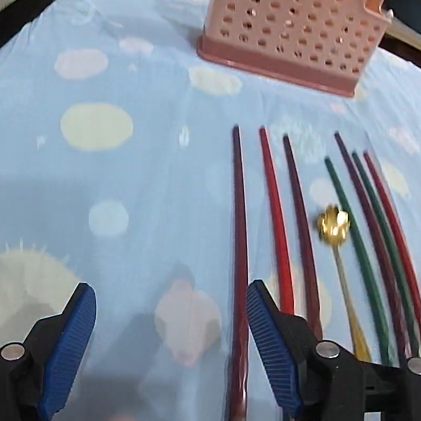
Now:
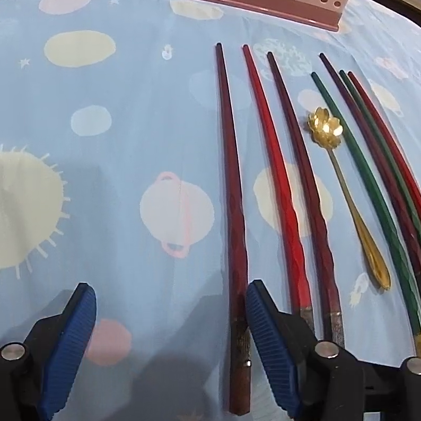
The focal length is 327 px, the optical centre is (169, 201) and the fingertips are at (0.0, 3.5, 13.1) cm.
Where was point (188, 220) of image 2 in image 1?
[197, 330]
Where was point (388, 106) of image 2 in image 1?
[397, 188]
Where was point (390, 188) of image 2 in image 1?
[388, 282]
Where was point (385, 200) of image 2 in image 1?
[382, 297]
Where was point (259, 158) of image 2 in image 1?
[267, 263]
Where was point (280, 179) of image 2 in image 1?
[285, 285]
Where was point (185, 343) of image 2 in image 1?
out of view
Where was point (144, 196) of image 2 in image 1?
[158, 306]
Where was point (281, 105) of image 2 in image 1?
[293, 199]
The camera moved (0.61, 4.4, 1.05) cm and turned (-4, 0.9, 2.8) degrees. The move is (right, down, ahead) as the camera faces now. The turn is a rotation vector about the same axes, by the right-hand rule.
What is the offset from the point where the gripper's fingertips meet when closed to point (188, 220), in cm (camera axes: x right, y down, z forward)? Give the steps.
In image 1: (197, 330)
Lens distortion: too large to triangulate
Depth ~ 14.9 cm
Right of the camera = (x - centre x) * depth / focal length = (188 - 169) * 14.9 / 327 = 0.9 cm
Down from the camera = (y - centre y) * depth / focal length = (220 - 201) * 14.9 / 327 = 0.9 cm
From the fingertips = (right, down, depth) - fingertips = (0.9, 0.9, 14.9) - (0.0, 3.5, 13.1) = (0.9, -2.6, 1.8) cm
Between the fingers? no
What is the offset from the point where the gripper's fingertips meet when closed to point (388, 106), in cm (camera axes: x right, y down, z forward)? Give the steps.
In image 1: (397, 188)
Lens distortion: too large to triangulate
Depth ~ 22.4 cm
Right of the camera ~ 18.8 cm
Down from the camera ~ -8.1 cm
From the fingertips = (right, down, depth) - fingertips = (18.8, -8.1, 22.4) - (0.0, 3.5, 13.1) = (18.8, -11.6, 9.3) cm
Between the fingers? no
